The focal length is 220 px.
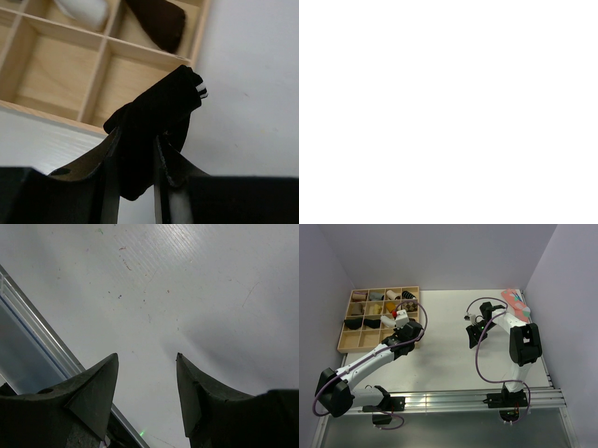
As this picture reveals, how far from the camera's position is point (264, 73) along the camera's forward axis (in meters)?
0.319

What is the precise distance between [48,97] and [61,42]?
0.081 metres

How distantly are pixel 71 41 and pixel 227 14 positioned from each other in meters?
0.236

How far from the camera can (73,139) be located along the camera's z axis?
0.954ft

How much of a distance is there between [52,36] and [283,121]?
0.348 m

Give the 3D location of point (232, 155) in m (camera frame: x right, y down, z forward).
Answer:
(0.114, 0.060, 0.301)

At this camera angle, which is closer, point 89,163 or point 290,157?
point 89,163

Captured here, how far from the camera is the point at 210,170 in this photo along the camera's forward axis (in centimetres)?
29.7

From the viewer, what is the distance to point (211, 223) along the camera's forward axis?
0.030 metres

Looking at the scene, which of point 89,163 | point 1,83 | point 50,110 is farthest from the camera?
point 50,110

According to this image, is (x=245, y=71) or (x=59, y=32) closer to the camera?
(x=59, y=32)

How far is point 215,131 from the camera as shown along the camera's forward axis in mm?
304

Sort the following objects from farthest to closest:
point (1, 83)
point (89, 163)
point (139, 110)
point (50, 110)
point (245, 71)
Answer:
point (245, 71)
point (50, 110)
point (1, 83)
point (139, 110)
point (89, 163)

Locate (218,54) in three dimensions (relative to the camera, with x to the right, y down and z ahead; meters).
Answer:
(0.101, -0.084, 0.319)

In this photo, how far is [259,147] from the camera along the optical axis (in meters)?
0.305

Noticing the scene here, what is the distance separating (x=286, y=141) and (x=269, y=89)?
0.078 metres

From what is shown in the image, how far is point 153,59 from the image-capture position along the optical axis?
0.289 metres

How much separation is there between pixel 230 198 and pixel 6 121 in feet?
1.076

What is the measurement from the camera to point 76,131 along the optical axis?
0.959 feet

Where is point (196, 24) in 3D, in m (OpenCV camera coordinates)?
(0.068, -0.127, 0.313)

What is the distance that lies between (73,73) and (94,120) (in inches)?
2.81

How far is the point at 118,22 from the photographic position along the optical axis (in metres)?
0.293

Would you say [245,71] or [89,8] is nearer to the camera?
[89,8]
